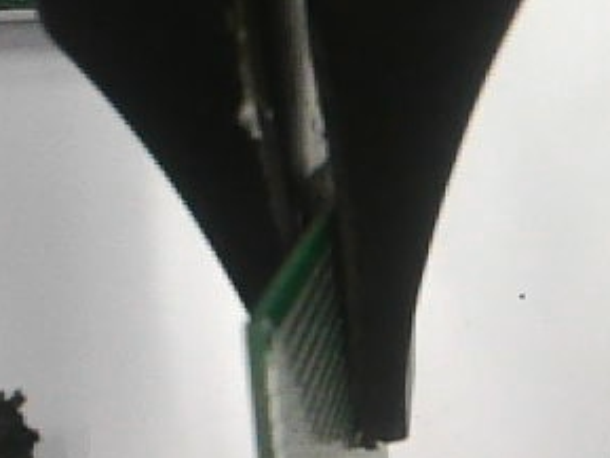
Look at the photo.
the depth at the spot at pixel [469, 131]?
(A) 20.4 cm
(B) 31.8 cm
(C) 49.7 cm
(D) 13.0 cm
B
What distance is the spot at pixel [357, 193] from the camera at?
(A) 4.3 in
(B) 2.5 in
A
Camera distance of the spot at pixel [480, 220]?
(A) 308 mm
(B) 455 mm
A
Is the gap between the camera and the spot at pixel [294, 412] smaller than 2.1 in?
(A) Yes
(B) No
B
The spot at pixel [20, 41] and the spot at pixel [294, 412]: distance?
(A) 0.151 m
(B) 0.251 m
B
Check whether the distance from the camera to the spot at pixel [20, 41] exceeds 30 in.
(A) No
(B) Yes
A
